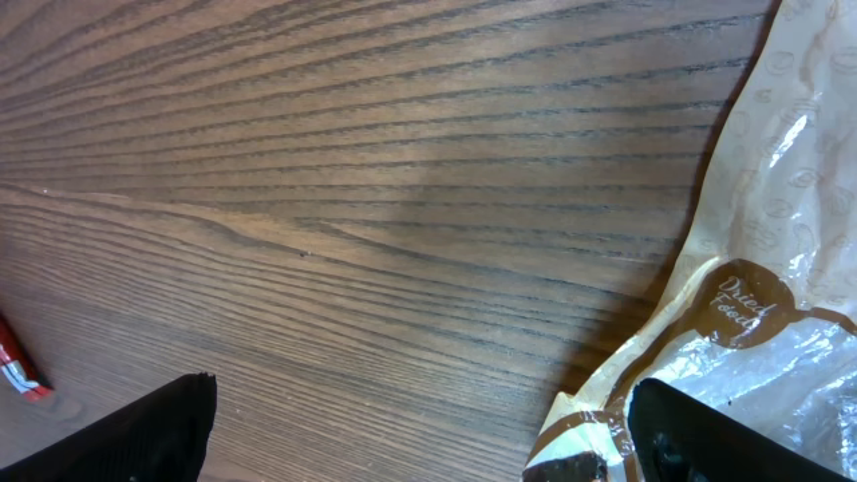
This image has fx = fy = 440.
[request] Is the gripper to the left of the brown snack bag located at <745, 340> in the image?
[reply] yes
